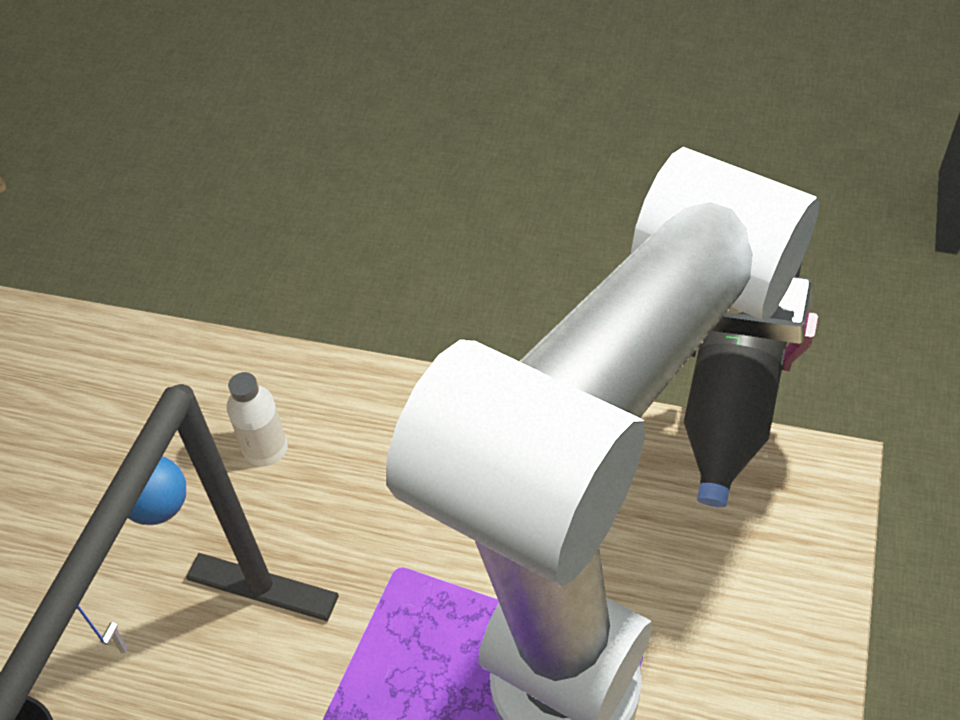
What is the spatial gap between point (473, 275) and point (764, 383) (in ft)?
4.098

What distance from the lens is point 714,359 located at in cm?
123.5

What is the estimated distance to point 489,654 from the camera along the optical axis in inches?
42.12

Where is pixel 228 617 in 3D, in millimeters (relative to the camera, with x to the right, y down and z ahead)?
(-258, 264, 1244)

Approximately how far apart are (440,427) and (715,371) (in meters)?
0.591

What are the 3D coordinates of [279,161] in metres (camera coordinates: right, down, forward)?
(-0.437, -0.433, 2.642)

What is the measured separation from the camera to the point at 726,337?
123.8cm

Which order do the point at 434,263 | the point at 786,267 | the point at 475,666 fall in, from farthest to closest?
the point at 434,263
the point at 475,666
the point at 786,267

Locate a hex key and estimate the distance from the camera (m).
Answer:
(115, 635), 0.963 m

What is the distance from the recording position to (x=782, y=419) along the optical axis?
7.149ft

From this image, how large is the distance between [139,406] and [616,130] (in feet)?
4.997

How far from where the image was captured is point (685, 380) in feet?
7.351

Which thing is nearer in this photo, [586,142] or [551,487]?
[551,487]

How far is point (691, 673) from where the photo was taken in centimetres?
118.3

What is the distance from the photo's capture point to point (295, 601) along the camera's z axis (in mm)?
1238

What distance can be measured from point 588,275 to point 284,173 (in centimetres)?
71.3

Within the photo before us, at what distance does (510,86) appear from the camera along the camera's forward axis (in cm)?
275.0

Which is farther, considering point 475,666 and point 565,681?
point 475,666
